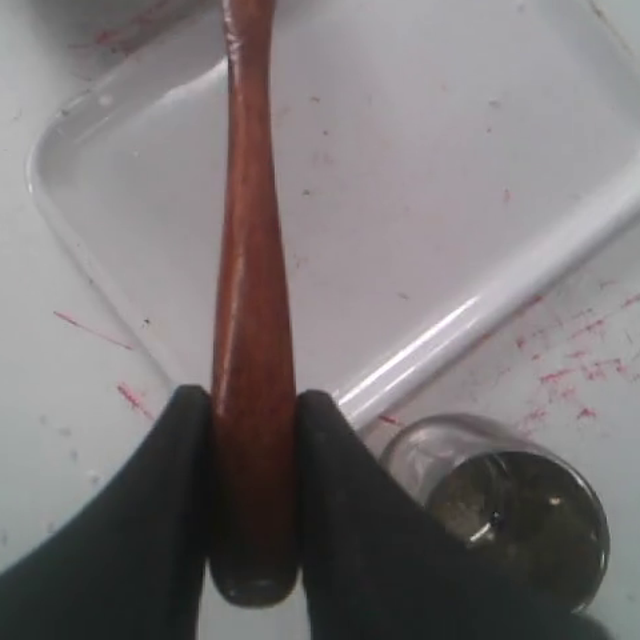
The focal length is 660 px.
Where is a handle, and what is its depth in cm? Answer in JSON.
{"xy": [255, 543], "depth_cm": 10.8}
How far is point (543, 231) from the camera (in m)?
0.31
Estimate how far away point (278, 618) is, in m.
0.29
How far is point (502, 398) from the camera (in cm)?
30.4
